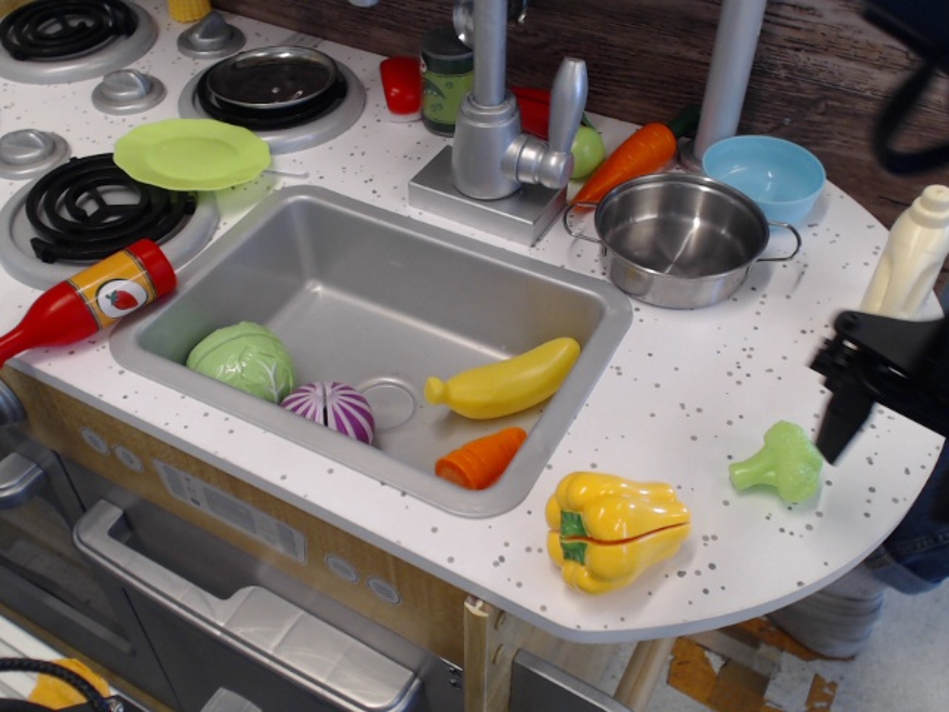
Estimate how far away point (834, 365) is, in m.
0.35
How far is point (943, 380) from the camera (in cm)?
32.1
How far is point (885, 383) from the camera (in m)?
0.35
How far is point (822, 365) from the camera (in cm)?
35.6
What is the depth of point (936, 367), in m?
0.32
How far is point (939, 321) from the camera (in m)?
0.34
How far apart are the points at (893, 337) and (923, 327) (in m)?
0.01
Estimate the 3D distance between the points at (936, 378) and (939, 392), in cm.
0.6
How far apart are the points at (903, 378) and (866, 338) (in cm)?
2.9
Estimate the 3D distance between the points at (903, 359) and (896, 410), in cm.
2.8
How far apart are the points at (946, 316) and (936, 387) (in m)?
0.04
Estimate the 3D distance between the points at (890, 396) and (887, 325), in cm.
2.9
